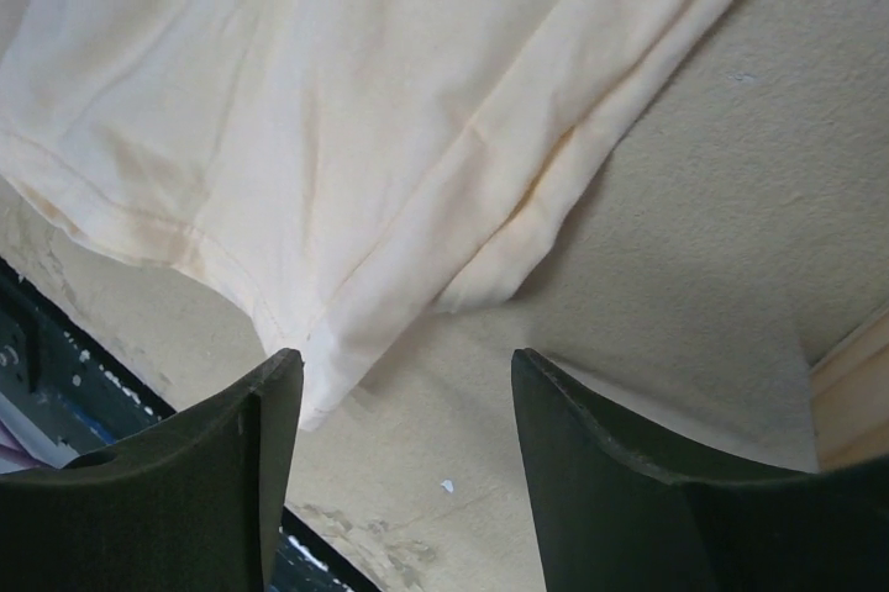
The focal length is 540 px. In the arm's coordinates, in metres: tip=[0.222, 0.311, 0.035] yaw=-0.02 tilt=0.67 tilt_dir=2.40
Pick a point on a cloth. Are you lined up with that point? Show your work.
Cloth: at (335, 153)
Spot straight below the gripper: (448, 321)
Gap right in the picture ≈ -0.037 m
Gap up in the picture ≈ 0.049 m
Picture right, in the arm's axes = (cos(yaw), sin(yaw)) = (cos(-0.02), sin(-0.02)) = (1.000, -0.020)
Picture up, in the arm's axes = (-sin(yaw), cos(yaw)) = (0.020, 1.000)
Move = gap right * picture right + gap up * picture up = -0.037 * (1.000, -0.020) + 0.049 * (0.020, 1.000) = (-0.036, 0.050) m
Target = tip + move = (0.222, 0.311) + (-0.036, 0.050) = (0.186, 0.361) m
Distance to move = sqrt((-0.036)^2 + 0.050^2) = 0.062 m
Lined up (within 0.02 m)? 0.062 >= 0.02, so no
